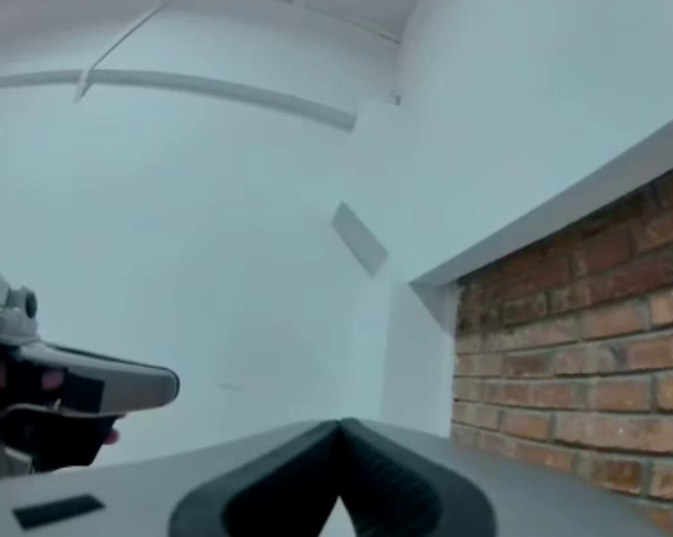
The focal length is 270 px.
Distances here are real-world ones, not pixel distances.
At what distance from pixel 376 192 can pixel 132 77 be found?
1.203m

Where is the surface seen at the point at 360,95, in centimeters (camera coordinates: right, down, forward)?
(11.0, -80.4, 112.7)

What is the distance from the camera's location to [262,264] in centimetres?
80.6

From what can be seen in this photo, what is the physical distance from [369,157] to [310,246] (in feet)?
1.180

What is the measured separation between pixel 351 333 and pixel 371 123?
0.758 metres

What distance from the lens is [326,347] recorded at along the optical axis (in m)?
0.772

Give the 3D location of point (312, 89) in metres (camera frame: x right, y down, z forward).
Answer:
(-0.104, -0.784, 1.059)

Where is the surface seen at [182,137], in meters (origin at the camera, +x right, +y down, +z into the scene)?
(-0.573, -0.495, 0.875)

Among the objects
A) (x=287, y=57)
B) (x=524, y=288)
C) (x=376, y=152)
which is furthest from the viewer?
(x=287, y=57)

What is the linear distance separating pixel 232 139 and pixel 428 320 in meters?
0.930

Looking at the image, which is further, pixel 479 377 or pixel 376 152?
pixel 376 152

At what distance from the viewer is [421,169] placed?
79.5 centimetres

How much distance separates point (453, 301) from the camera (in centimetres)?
73.5

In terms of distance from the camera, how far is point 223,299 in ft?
2.421

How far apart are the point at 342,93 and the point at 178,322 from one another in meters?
1.135

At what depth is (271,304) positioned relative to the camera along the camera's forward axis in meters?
0.772

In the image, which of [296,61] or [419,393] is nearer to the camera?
[419,393]

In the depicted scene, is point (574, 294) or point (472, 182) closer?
point (574, 294)

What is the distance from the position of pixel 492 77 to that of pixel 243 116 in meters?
0.890

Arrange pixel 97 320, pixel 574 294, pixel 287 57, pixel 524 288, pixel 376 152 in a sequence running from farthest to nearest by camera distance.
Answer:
pixel 287 57
pixel 376 152
pixel 97 320
pixel 524 288
pixel 574 294

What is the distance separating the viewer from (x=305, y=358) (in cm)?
74.5

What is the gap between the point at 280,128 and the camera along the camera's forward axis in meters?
1.003

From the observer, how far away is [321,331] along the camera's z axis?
2.576ft
